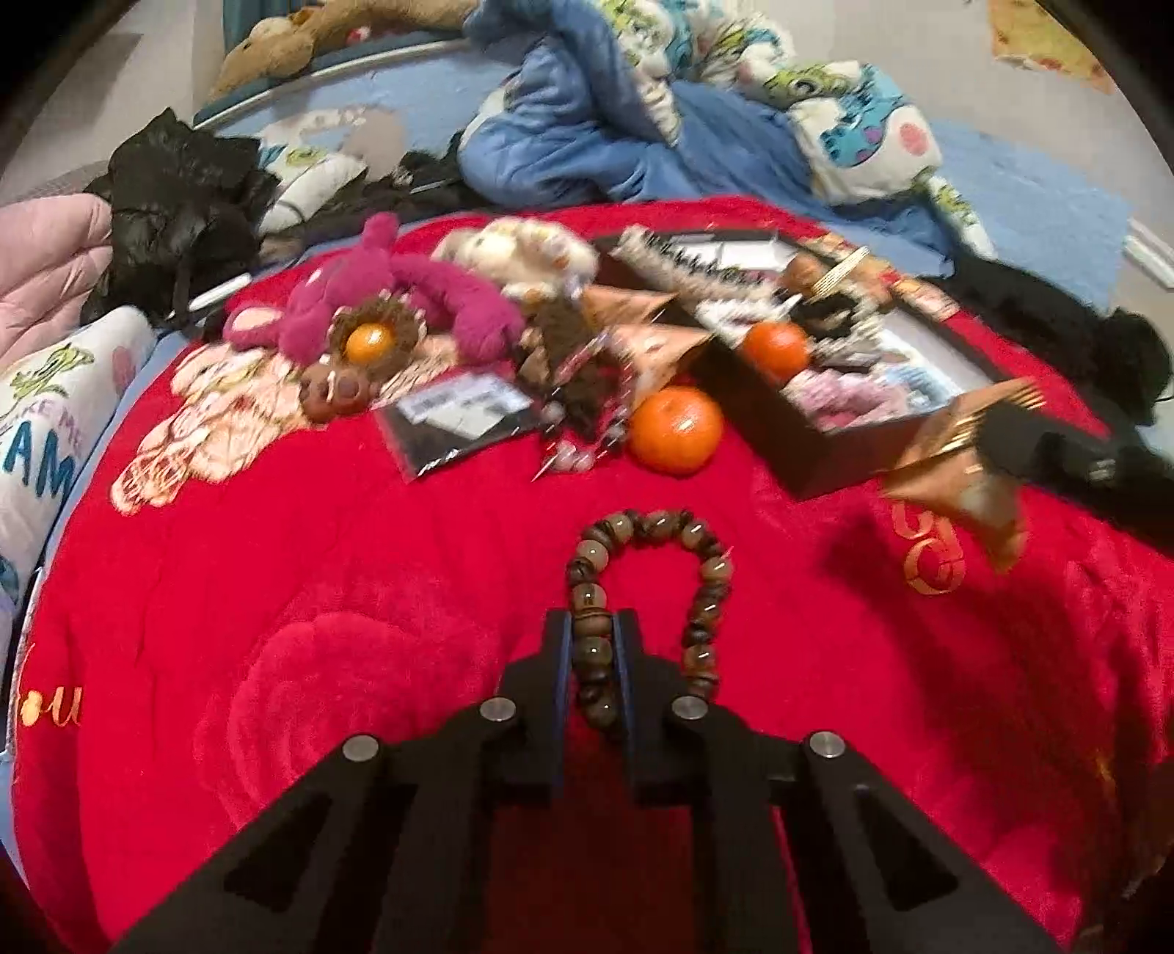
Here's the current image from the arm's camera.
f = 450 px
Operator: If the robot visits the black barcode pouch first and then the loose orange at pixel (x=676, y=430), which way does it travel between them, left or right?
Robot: Right
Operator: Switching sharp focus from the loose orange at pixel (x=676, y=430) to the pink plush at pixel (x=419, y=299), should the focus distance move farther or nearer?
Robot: Farther
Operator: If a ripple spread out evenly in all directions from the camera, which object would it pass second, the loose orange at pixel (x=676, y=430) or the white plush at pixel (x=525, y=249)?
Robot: The white plush
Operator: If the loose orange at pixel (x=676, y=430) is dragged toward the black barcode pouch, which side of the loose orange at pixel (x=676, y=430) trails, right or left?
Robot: Right
